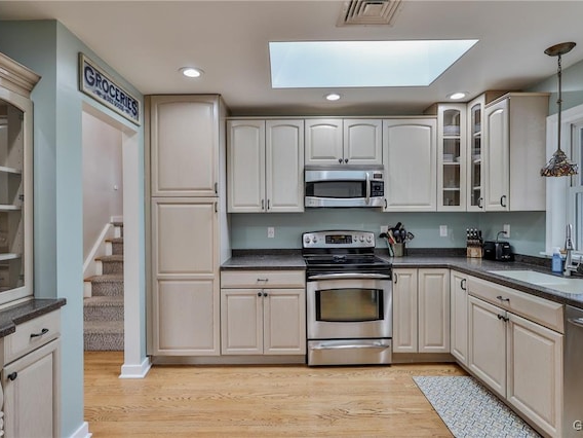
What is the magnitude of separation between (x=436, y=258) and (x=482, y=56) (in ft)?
5.98

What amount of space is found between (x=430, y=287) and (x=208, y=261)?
1.95 m

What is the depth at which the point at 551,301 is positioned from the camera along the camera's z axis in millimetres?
1888

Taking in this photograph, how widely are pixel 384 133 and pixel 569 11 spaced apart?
1640 millimetres

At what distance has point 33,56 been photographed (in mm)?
1794

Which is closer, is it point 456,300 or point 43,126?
point 43,126

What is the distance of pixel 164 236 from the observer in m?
2.96

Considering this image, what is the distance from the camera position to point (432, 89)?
9.70ft

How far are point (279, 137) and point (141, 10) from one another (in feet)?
5.72

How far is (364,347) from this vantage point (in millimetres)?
2982

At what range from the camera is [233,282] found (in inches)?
117

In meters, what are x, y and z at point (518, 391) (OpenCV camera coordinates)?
(1.40, 1.06, 2.16)

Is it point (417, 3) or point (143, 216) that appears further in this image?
point (143, 216)

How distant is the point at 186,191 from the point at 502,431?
9.19 feet

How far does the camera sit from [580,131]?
2604 mm

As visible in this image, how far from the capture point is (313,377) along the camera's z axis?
9.28 feet

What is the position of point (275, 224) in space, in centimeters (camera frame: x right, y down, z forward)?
(-17, 6, 363)

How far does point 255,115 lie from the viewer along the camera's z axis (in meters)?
3.59

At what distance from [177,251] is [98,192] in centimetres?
207

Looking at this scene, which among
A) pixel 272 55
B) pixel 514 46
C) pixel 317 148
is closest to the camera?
pixel 514 46

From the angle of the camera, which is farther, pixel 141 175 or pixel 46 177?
pixel 141 175

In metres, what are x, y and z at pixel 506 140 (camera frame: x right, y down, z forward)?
(1.73, -0.63, 2.83)

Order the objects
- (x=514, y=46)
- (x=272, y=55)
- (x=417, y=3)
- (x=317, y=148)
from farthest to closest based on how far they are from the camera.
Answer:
(x=317, y=148), (x=272, y=55), (x=514, y=46), (x=417, y=3)
